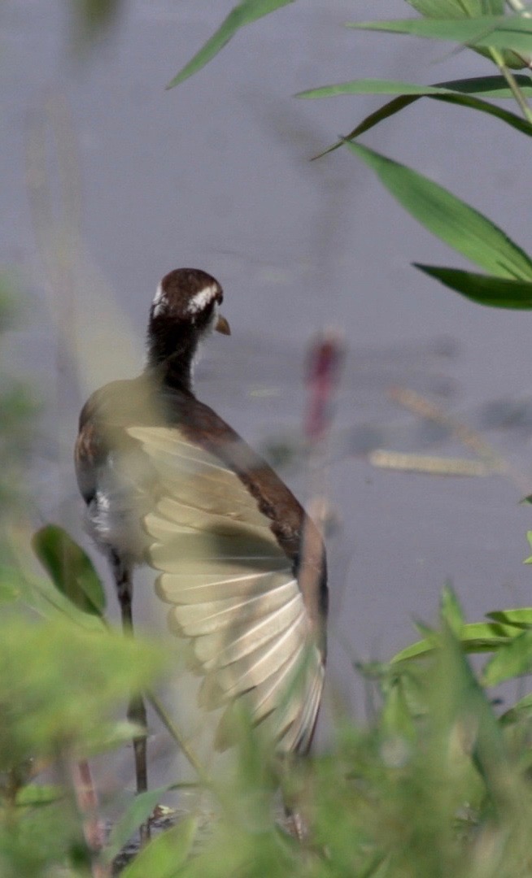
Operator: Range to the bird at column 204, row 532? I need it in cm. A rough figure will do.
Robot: 62 centimetres
